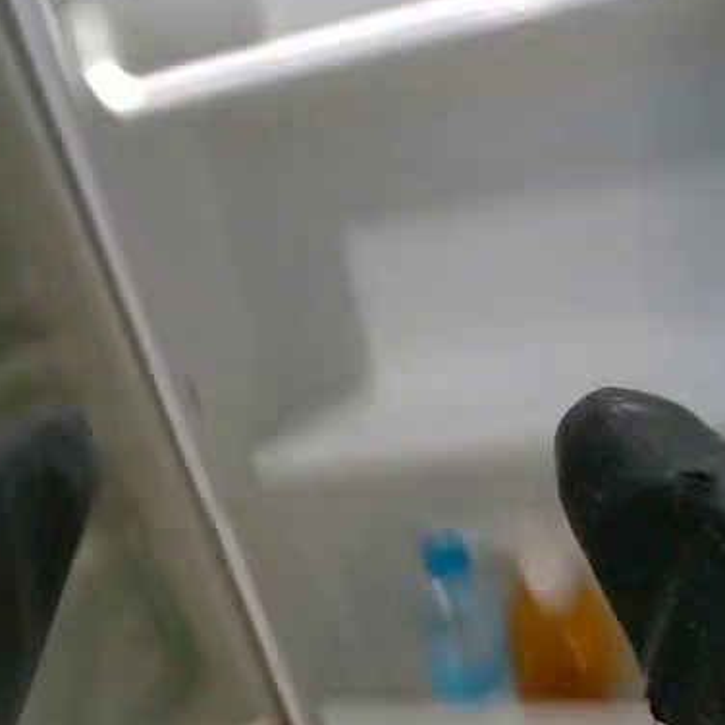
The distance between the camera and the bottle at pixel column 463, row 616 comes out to 500 millimetres.
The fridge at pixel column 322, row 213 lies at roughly 417 millimetres from the camera.
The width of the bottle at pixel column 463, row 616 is 50 millimetres.
